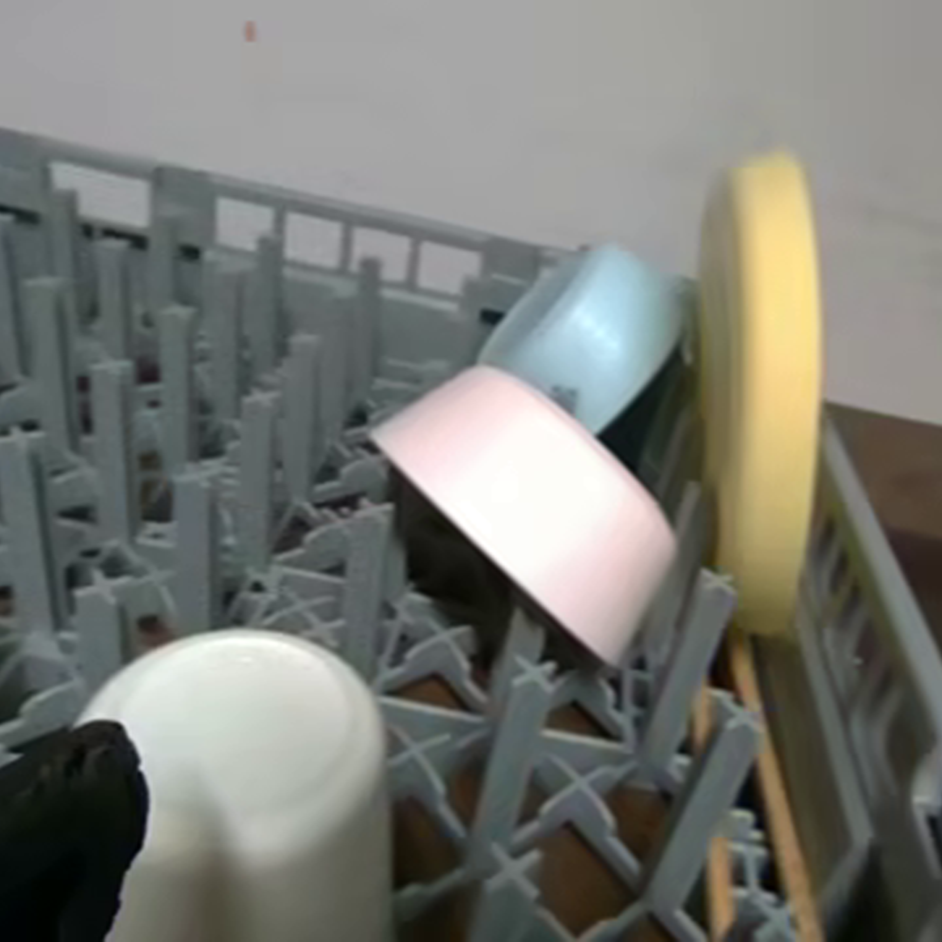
1. Side offset from my fingertips to the blue bowl at 582,341? Round it.
Right by 0.02 m.
2. You're trying to reach the pink bowl at 490,448. Move left or right?
A) left
B) right
A) left
3. distance gripper fingertips→the yellow plate at 757,338?
A) 0.19 m
B) 0.13 m
A) 0.19 m
4. Would a 0.4 m advance of the TCP along its approach vector fall short of the pink bowl at 490,448?
A) No
B) Yes
A) No
5. Guess how far the blue bowl at 582,341 is from the lens.
A) 0.82 m
B) 0.08 m
C) 0.17 m
D) 0.38 m
D) 0.38 m
